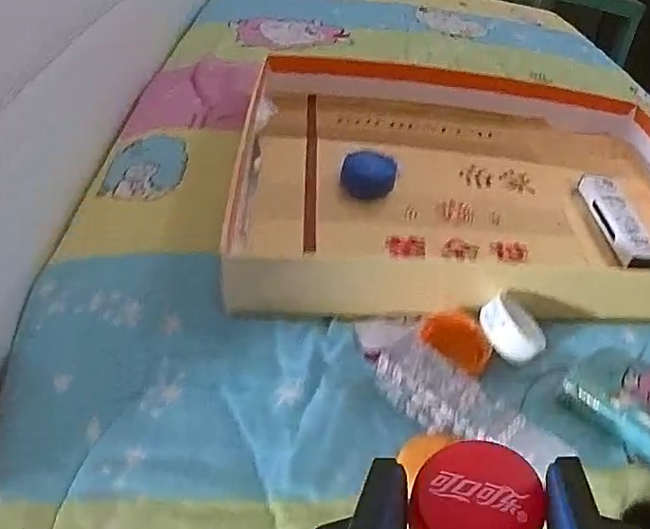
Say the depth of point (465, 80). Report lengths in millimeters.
417 mm
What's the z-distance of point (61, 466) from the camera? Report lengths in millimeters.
189 mm
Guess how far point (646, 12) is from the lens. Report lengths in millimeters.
1837 mm
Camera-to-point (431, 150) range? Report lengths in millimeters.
363 mm
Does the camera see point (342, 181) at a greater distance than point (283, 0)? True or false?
false
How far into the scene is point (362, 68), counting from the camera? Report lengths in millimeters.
411 mm
